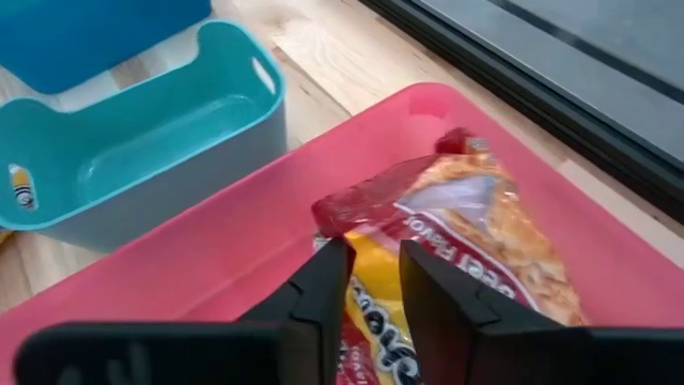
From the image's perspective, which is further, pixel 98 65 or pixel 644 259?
pixel 98 65

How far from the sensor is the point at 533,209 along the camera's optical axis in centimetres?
15.5

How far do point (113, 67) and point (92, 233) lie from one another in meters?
0.196

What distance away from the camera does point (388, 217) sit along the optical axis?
12.0 centimetres

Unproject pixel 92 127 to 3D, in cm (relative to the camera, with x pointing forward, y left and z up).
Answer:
(23.0, 16.7, 4.5)

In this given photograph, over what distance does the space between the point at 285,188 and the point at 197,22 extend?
24.6 cm

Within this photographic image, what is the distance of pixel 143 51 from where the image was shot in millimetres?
310

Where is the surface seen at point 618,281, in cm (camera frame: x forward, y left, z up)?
(13.7, -10.9, -3.5)

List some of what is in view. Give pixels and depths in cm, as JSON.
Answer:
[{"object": "snack packet", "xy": [481, 241], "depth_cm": 12.0}, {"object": "red bin", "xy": [204, 268], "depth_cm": 18.2}]

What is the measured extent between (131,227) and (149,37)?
0.203m

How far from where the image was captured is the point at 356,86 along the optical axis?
0.273 meters

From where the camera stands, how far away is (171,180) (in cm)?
17.5

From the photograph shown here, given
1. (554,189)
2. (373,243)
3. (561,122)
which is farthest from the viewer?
(561,122)

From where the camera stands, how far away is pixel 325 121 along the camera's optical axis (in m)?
0.256

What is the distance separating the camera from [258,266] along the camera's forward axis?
0.666 feet

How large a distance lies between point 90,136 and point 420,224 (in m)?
0.231

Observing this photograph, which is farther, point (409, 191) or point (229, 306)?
point (229, 306)

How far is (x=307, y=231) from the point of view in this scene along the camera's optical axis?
0.212 meters
